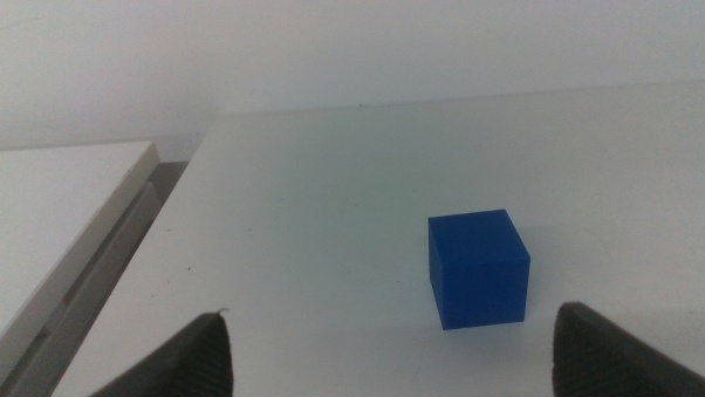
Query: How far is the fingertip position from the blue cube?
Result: 0.181 m
